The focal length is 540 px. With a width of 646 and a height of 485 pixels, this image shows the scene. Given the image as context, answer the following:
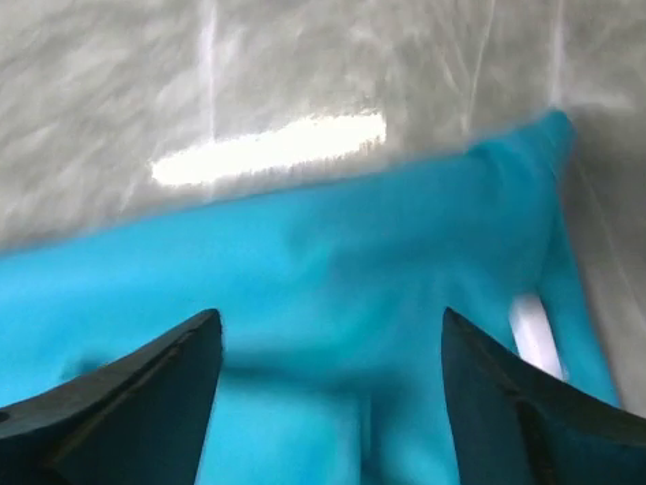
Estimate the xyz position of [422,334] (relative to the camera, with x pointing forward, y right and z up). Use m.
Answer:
(0.179, 0.034, -0.031)

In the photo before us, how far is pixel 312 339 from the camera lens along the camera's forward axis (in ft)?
0.636

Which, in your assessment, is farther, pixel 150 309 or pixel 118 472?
pixel 150 309

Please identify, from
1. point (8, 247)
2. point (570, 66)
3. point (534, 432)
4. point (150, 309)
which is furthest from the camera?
point (8, 247)

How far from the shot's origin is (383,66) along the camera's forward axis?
0.169 m

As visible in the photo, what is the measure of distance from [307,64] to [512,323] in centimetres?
10.6

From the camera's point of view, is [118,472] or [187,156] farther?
[187,156]

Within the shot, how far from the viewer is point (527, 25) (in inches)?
5.97

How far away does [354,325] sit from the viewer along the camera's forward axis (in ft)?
0.610

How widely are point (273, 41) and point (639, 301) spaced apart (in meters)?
0.143

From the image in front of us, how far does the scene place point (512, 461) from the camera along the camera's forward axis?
0.265ft

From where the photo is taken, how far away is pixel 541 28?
0.150m

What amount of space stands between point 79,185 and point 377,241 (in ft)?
0.419

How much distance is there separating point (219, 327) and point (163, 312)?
75mm

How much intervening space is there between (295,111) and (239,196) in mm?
38

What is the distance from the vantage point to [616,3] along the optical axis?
14.3 centimetres

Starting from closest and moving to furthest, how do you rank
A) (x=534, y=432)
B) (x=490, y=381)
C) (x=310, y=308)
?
1. (x=534, y=432)
2. (x=490, y=381)
3. (x=310, y=308)

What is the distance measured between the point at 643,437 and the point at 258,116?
0.509 feet

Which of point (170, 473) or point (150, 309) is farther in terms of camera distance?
point (150, 309)

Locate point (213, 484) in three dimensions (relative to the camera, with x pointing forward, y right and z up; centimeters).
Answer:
(21.6, -4.4, -9.8)

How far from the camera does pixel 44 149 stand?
224mm

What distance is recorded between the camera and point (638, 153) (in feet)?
0.492

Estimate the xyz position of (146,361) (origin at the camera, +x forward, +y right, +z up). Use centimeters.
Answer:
(10.6, -3.4, -2.3)
